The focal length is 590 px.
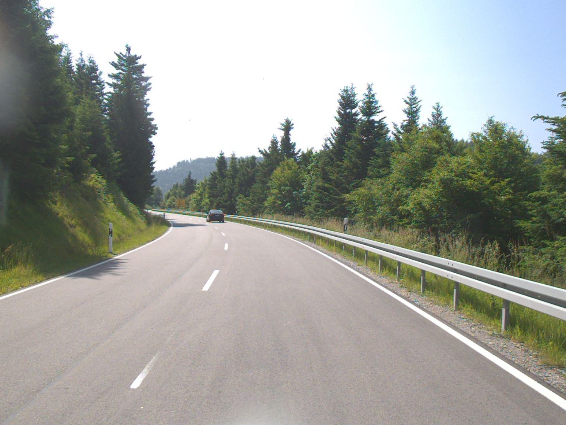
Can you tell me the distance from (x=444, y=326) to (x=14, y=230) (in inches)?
596

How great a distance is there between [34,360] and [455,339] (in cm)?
479

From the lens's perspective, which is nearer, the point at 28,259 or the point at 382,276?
the point at 382,276

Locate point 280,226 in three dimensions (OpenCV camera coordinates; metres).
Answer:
(-0.23, 0.96, 43.66)

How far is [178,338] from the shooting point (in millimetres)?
7166

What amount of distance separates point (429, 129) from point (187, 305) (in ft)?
110

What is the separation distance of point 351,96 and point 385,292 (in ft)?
164

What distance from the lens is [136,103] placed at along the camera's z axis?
2456 inches

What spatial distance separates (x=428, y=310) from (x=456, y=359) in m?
3.16

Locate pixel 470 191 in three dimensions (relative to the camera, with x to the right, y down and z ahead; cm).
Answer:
(888, -96, 2800)

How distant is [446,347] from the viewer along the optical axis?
6795mm

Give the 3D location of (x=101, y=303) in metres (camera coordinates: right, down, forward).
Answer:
(-3.03, 1.45, 9.85)

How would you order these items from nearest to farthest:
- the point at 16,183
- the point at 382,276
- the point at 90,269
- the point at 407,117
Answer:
the point at 382,276 < the point at 90,269 < the point at 16,183 < the point at 407,117

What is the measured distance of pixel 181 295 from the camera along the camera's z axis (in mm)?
10788

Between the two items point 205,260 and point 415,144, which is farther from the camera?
point 415,144

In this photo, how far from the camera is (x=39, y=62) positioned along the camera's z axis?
855 inches

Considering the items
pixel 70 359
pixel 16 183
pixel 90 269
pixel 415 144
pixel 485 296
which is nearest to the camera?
pixel 70 359

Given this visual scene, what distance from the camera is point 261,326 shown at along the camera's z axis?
7866 mm

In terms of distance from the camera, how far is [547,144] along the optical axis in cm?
1719

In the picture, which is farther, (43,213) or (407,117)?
(407,117)

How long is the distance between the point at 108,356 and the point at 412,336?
3643 mm

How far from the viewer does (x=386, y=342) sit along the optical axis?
699 cm

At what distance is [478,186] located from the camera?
2778 centimetres
